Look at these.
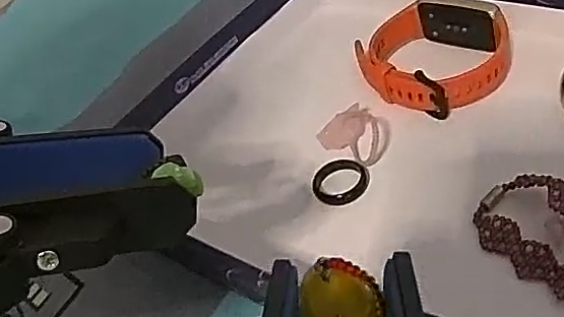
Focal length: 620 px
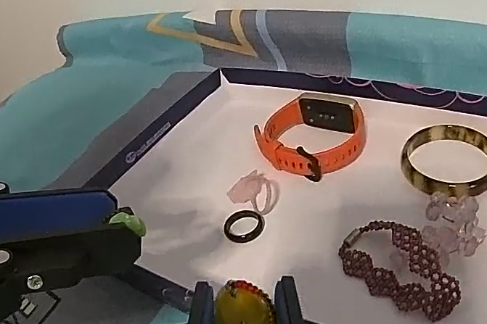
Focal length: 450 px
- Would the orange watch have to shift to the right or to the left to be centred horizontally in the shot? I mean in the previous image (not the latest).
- Left.
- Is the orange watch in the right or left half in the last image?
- Right.
